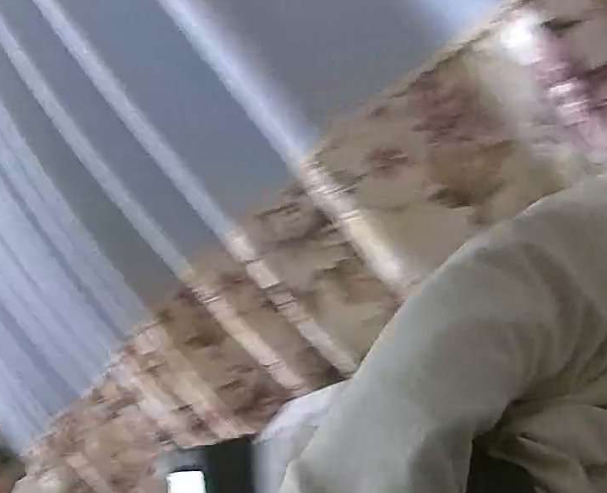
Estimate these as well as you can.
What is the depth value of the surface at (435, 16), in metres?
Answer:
0.457 m
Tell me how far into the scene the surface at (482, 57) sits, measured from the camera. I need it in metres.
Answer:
0.466 m
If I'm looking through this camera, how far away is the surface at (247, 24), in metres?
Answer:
0.498 m
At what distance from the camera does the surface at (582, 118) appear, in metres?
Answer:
0.386 m
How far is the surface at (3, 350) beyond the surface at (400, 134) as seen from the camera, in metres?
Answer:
0.942 m
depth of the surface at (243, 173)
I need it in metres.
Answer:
0.650 m
